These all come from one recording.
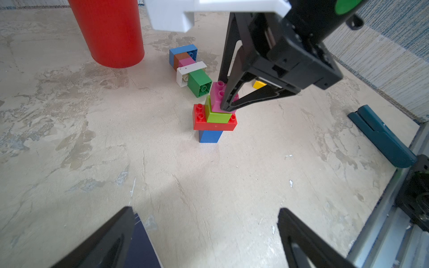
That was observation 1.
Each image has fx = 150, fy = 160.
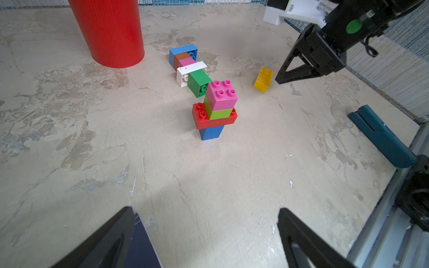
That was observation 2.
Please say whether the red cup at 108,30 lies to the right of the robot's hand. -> No
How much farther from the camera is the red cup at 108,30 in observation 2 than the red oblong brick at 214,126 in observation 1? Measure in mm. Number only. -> 41
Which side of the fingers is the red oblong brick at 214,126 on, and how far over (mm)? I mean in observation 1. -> 8 to the right
